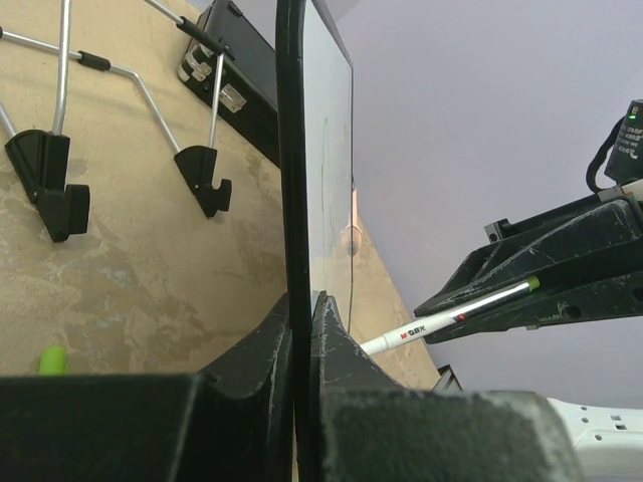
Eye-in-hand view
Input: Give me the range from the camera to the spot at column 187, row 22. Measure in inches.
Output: About 12.2 inches.
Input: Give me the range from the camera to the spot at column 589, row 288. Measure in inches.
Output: About 8.2 inches.
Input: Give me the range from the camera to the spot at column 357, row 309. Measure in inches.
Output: About 22.0 inches.
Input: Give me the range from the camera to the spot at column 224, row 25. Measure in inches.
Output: About 20.3 inches.
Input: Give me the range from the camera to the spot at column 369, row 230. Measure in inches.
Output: About 30.8 inches.
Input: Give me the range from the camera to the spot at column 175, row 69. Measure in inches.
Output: About 18.6 inches.
